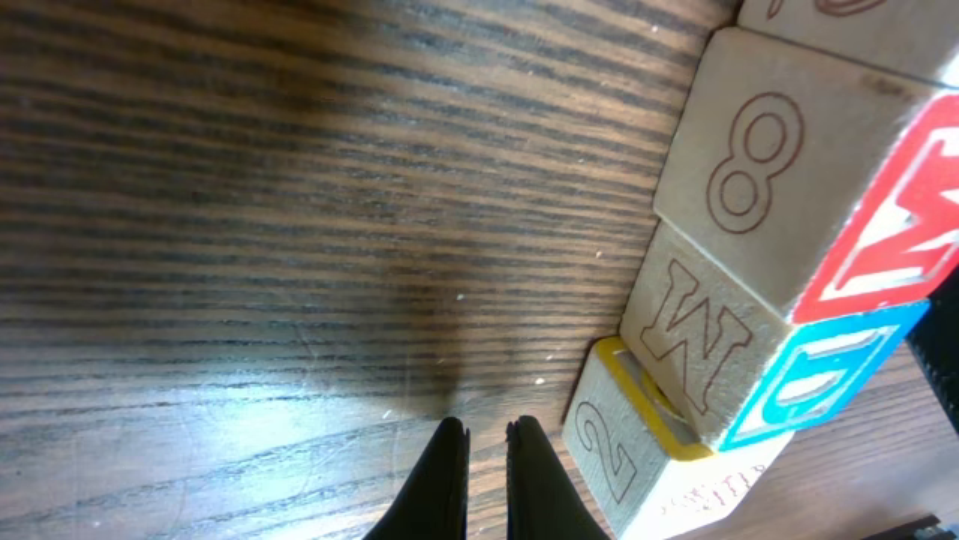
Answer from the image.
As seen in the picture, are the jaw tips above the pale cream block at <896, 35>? No.
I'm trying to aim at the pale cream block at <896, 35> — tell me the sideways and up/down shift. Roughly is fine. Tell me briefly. Approximately 0.04 m to the right and 0.07 m up.
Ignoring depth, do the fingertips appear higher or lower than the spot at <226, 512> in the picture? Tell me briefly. In the picture, the fingertips appear higher than the spot at <226, 512>.
